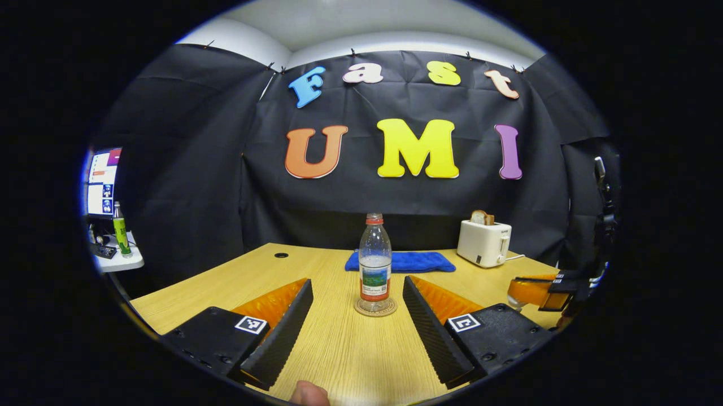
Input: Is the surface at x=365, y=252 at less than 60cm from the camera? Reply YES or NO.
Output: YES
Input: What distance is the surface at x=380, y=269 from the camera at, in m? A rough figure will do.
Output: 0.28m or so.
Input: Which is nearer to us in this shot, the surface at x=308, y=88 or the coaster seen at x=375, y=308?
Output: The coaster seen at x=375, y=308 is in front.
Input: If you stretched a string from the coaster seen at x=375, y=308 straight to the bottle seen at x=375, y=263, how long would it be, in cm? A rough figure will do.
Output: I get 11cm.
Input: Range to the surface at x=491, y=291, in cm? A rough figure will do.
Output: The depth is 30cm.
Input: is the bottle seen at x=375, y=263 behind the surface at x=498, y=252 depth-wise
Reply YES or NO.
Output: NO
